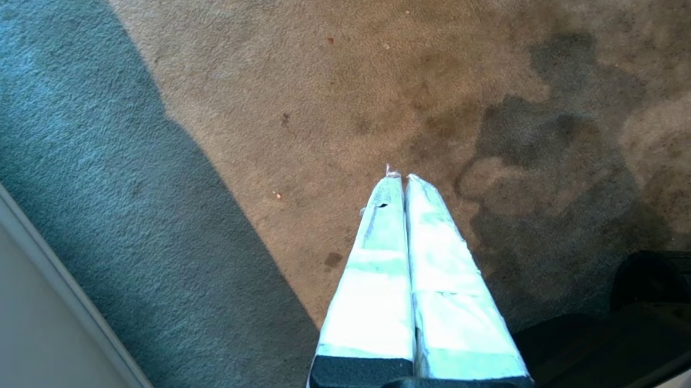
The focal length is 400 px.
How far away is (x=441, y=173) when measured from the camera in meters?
0.487

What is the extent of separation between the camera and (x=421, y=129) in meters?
0.479

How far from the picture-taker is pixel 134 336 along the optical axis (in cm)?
56.6

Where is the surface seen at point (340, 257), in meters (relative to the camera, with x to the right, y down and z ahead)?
(-0.006, 0.084, 0.519)

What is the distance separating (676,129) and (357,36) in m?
0.390

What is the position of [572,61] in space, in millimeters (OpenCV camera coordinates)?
(259, -151, 450)

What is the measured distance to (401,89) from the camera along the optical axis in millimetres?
472

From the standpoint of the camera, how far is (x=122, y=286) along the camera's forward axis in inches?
21.73

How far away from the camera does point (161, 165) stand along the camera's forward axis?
513 millimetres

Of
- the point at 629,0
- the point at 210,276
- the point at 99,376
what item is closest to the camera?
the point at 99,376

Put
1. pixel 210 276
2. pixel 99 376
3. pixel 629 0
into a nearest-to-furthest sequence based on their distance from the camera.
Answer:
1. pixel 99 376
2. pixel 629 0
3. pixel 210 276

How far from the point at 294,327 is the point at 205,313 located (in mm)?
123

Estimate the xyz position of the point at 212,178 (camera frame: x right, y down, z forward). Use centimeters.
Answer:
(-16.6, -1.9, 51.1)

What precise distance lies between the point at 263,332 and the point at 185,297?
115 mm

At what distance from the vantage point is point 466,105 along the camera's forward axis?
0.470 metres

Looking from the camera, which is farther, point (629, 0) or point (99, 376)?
point (629, 0)

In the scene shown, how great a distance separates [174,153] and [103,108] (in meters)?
0.099

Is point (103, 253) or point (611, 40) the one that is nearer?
point (611, 40)

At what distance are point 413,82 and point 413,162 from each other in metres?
0.093

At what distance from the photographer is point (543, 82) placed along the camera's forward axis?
0.457 m

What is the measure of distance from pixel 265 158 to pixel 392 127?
6.32 inches

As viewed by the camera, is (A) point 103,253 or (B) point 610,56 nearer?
(B) point 610,56

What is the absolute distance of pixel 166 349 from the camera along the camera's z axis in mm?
565
